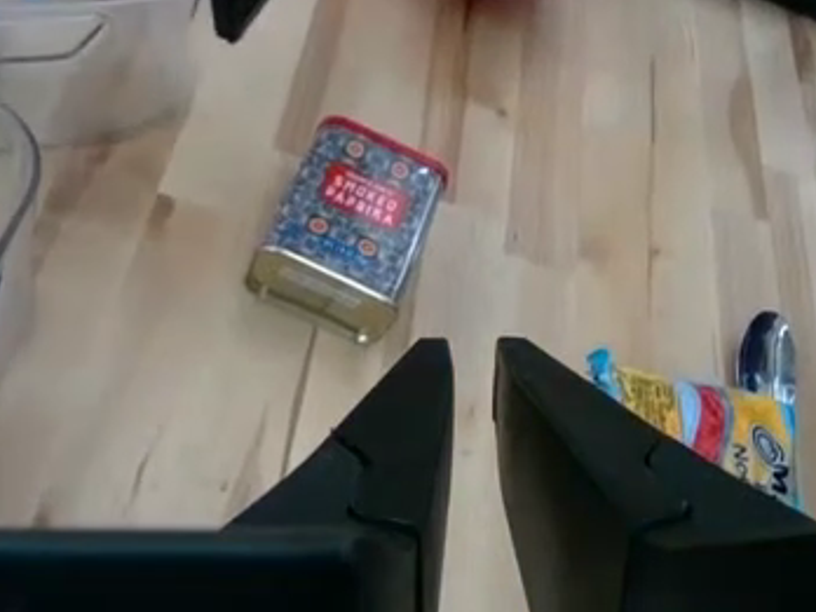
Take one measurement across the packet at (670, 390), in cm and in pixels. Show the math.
Physical span ≈ 10.7 cm
Opposite edges: (597, 351), (795, 458)
Span in pixels = √((795 − 597)² + (458 − 351)²) = 225 px
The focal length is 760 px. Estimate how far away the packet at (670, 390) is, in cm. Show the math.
Distance = focal length × physical span ÷ span in pixels = 760 × 10.7 ÷ 225 = 36.1 cm
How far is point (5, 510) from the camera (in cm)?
27.5
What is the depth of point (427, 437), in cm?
7.4
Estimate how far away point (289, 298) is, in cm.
33.5
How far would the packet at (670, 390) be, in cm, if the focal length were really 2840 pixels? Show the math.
Distance = focal length × physical span ÷ span in pixels = 2840 × 10.7 ÷ 225 = 135.1 cm
